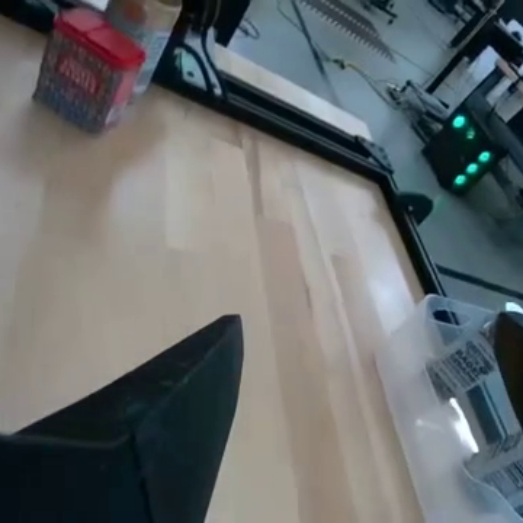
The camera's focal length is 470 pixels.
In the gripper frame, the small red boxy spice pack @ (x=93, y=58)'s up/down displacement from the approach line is 7.4 cm up.
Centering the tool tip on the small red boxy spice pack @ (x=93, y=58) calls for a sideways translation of 19.6 cm left.
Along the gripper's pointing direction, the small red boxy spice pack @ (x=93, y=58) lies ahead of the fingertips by 32.2 cm.
